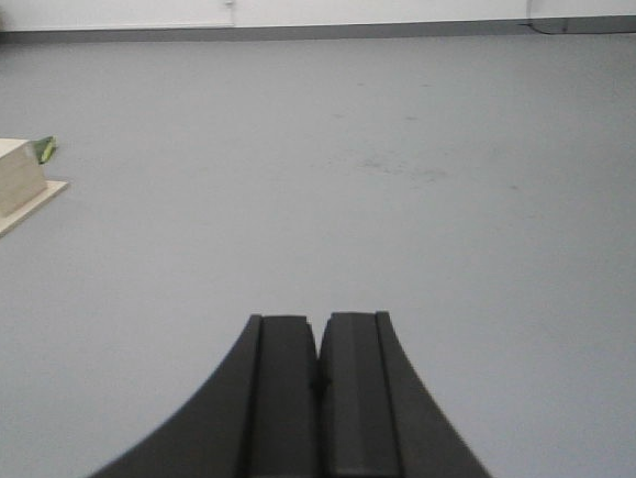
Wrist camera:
- farther from camera: the pale wooden block at 7,174 than the surface at 309,102? (Y/N)
- N
- The surface at 315,1 and the surface at 414,82: which is further from the camera? Reply in plain English.
- Comparing how far the surface at 315,1 and the surface at 414,82 are from the camera, the farther is the surface at 315,1.
- depth from camera for the surface at 492,103
Give it in m. Reply in plain English.
- The range from the camera to the surface at 492,103 is 2.40 m.
- Which lies at the greater depth: the surface at 20,388 or the surface at 67,87? Reply in plain English.
- Of the two, the surface at 20,388 and the surface at 67,87, the farther is the surface at 67,87.
- How far does the surface at 288,377 lie from the point of view of this shot? Give it in m. Reply in plain English.
- Measured from the camera, the surface at 288,377 is 0.13 m away.
- Find the distance between the pale wooden block at 7,174 and the surface at 492,103. Give it in m. Reply in plain English.
- A string stretched from the pale wooden block at 7,174 to the surface at 492,103 would measure 1.97 m.
